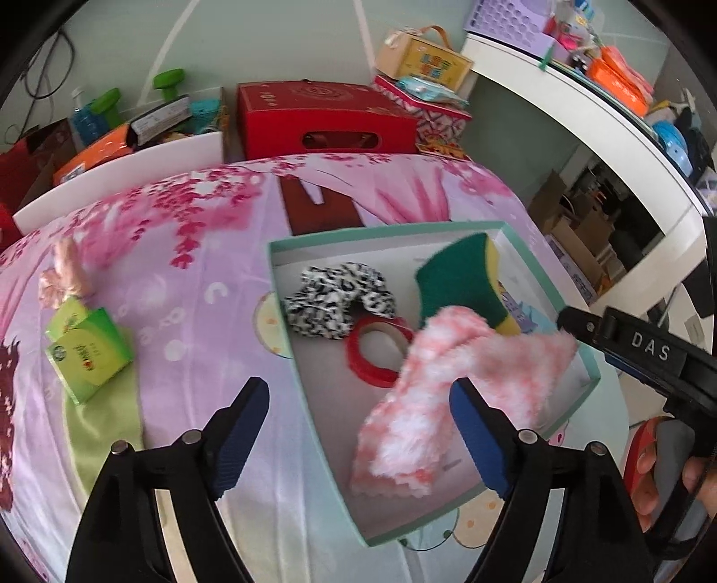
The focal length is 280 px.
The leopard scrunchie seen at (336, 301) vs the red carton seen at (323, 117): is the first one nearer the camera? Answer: yes
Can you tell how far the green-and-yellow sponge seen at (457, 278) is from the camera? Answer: 196 mm
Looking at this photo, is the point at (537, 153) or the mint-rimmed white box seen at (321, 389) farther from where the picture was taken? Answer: the point at (537, 153)
